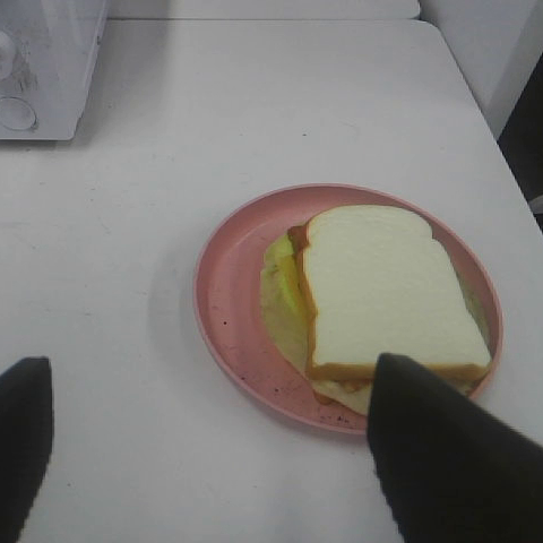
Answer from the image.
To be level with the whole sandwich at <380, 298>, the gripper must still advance 22cm.
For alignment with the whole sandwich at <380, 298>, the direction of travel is right.
